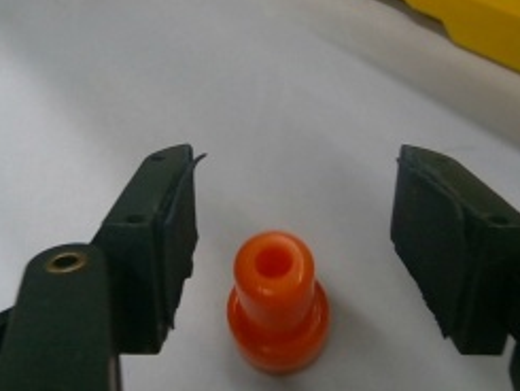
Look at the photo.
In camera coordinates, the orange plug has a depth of 10.3 centimetres.
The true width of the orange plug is 2.6 centimetres.
